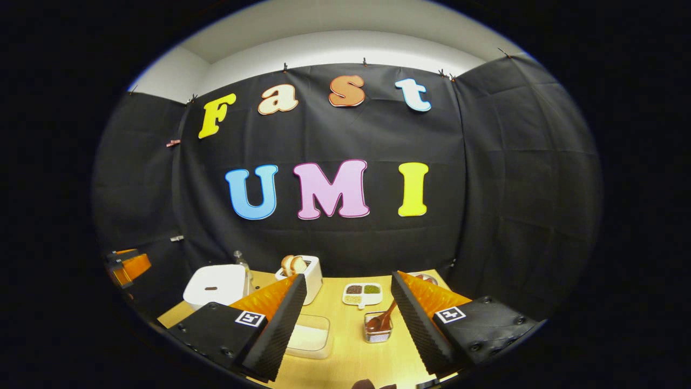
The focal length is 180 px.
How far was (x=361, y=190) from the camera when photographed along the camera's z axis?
33.38 inches

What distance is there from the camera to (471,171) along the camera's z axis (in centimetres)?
83.3

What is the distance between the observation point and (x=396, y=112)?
0.823 meters

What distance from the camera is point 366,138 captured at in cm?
83.1

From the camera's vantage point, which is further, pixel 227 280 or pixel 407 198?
pixel 407 198

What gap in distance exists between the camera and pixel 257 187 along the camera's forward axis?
0.841 metres

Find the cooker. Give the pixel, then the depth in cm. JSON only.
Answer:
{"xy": [216, 283], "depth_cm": 44.2}

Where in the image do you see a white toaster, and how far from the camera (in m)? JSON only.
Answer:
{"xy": [314, 279], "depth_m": 0.627}

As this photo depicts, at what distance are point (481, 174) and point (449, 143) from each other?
278 mm

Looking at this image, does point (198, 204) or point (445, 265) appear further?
point (445, 265)

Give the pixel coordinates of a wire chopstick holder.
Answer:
(378, 334)

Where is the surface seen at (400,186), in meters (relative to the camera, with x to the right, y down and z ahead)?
(0.279, -0.073, 0.847)

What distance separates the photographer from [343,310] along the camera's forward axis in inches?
20.60

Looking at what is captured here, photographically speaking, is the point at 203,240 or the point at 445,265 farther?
the point at 445,265

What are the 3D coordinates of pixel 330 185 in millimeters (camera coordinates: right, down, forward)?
(-74, -76, 845)

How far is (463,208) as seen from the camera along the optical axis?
86.2cm

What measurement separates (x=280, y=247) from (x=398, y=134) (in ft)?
3.058

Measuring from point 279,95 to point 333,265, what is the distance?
44.98 inches

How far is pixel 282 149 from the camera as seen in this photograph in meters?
0.829

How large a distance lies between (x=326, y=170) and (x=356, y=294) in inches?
25.71
